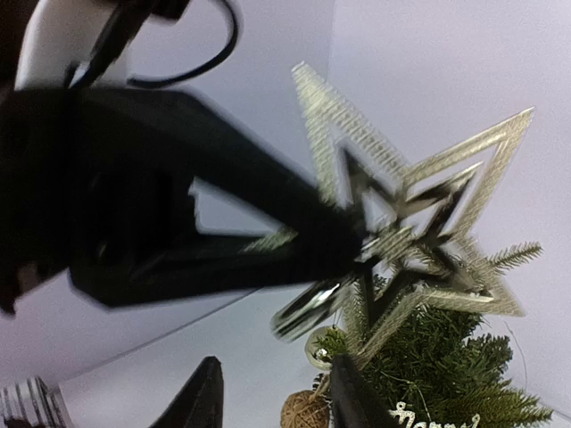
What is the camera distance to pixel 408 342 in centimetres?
22.9

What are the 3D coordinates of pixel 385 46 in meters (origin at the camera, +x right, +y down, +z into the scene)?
(0.224, -0.353, 0.554)

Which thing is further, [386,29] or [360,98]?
[360,98]

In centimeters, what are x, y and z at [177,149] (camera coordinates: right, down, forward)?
(-2.3, -1.5, 6.5)

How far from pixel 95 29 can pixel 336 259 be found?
0.321 feet

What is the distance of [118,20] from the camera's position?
0.227 feet

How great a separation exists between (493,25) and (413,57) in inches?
7.15

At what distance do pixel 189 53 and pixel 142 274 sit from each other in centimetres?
44.6

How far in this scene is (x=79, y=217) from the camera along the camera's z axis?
0.070 m

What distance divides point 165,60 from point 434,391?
523mm

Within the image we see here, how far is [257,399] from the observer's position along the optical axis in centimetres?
48.8

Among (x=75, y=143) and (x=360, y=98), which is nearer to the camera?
(x=75, y=143)

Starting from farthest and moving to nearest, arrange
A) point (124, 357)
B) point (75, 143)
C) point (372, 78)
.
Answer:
point (372, 78) > point (124, 357) > point (75, 143)

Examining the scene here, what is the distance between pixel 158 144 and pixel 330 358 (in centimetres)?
31.2

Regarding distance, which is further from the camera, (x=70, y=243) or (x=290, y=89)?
(x=290, y=89)

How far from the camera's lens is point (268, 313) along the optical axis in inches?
27.52

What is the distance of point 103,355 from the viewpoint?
50.0 centimetres

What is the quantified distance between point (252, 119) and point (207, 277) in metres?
0.521

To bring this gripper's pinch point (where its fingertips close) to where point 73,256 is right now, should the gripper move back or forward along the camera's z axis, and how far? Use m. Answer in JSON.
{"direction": "back", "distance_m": 0.019}

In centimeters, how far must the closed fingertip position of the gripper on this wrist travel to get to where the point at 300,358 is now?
55.2

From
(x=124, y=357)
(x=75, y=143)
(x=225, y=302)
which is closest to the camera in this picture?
(x=75, y=143)

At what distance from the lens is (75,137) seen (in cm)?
6.3

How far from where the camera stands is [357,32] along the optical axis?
585 mm

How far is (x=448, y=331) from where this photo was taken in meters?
0.213

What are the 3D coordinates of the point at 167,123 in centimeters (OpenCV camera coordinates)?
(-2.7, -2.2, 6.8)

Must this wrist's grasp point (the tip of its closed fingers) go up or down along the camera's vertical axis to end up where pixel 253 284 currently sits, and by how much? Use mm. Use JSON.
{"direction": "up", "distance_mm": 34}

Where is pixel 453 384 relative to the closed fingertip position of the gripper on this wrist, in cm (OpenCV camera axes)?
(15.7, 10.1, 12.3)
